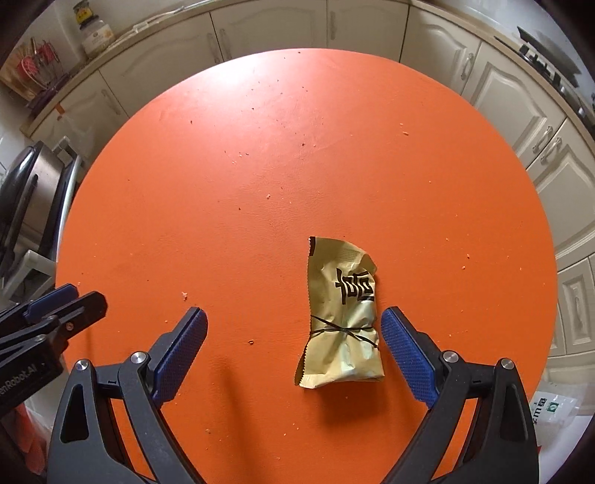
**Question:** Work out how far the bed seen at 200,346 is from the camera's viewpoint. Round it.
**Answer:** can't see any bed

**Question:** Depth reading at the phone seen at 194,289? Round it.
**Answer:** can't see any phone

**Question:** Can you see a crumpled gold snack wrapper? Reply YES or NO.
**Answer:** YES

